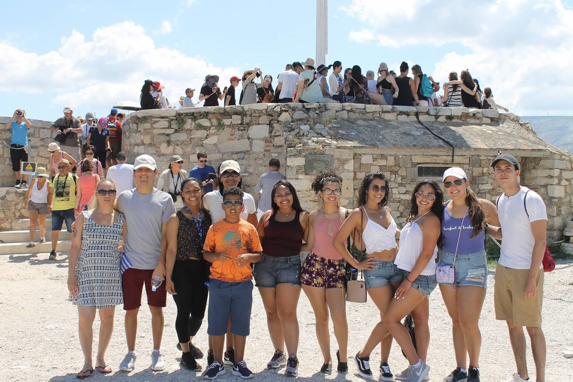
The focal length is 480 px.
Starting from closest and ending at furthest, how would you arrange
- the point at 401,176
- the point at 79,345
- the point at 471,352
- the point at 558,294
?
the point at 471,352
the point at 79,345
the point at 558,294
the point at 401,176

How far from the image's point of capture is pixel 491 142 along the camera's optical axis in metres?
9.20

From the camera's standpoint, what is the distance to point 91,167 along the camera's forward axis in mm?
7578

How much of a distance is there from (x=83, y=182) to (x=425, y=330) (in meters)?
5.77

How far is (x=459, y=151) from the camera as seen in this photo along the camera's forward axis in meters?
8.85

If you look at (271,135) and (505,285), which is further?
(271,135)

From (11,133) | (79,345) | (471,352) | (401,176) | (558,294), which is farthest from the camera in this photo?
(11,133)

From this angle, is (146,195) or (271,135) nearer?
(146,195)

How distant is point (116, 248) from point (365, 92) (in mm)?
6693

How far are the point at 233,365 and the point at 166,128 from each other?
6532 mm

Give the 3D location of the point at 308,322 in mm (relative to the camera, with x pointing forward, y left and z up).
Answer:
(5516, -257, -1513)

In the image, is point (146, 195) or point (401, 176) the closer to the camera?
point (146, 195)

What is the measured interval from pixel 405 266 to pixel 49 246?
7.26m

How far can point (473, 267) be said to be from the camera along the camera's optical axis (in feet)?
12.1

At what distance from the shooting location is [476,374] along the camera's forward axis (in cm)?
371

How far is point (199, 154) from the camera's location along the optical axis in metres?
7.86

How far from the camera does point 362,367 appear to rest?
3.95 meters

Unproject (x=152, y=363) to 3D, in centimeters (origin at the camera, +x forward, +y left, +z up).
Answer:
(410, 114, -147)

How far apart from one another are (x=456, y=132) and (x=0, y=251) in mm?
8812

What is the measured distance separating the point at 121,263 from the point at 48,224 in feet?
21.5

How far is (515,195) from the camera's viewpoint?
12.4 feet

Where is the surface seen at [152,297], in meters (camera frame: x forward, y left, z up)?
(4.05, 1.13, -0.90)

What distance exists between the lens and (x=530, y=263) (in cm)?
367
